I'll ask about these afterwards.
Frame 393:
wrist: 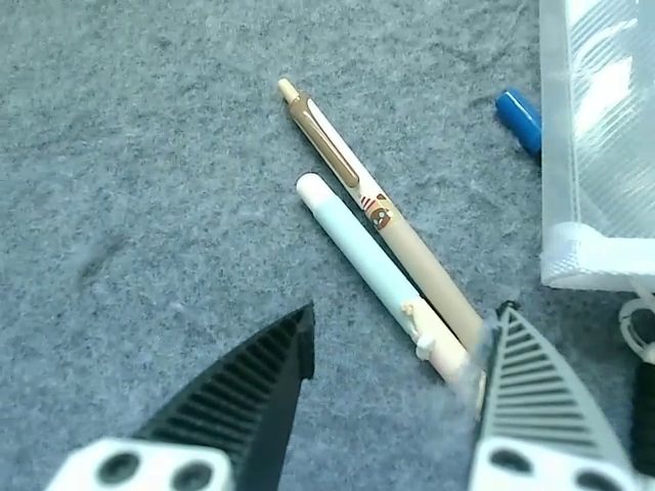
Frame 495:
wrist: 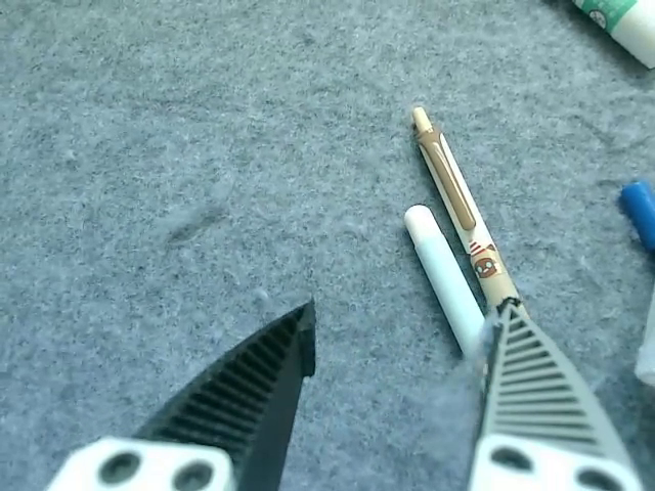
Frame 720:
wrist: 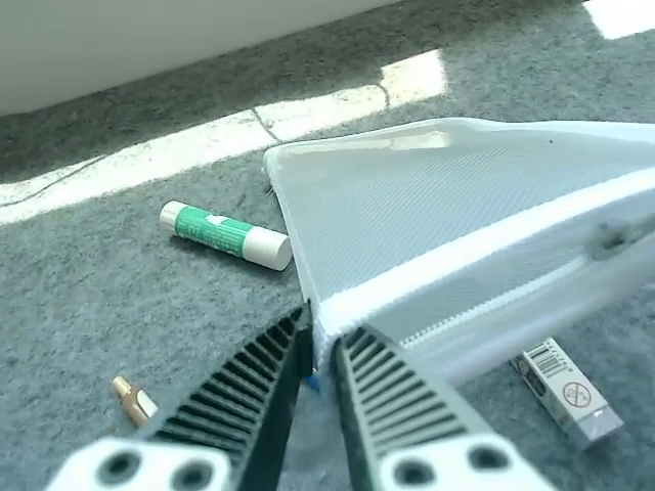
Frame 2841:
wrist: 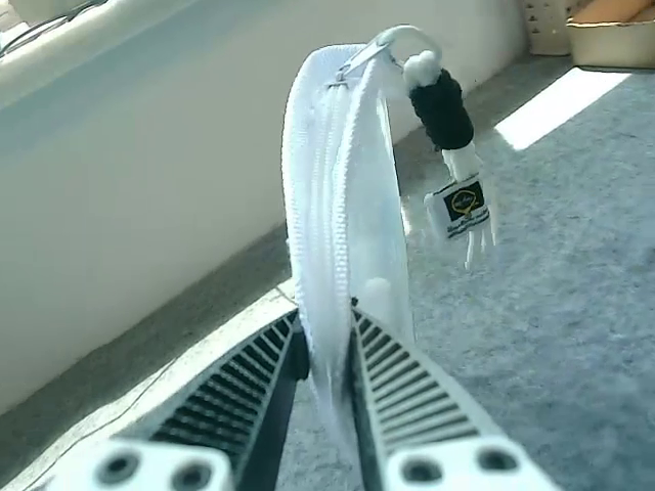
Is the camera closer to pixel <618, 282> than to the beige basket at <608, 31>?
Yes
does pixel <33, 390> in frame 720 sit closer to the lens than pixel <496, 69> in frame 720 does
Yes
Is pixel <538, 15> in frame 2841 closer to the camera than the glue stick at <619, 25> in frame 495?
No
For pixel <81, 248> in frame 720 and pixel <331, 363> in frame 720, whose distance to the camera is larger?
Pixel <81, 248> in frame 720
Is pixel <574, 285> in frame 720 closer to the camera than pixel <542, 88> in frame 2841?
Yes
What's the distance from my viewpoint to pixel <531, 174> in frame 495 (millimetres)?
187 mm
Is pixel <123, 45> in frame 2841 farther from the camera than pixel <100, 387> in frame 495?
Yes
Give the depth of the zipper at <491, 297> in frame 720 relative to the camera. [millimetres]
118 mm
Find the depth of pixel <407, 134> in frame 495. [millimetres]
200 mm
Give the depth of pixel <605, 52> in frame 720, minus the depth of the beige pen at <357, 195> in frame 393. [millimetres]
177 mm
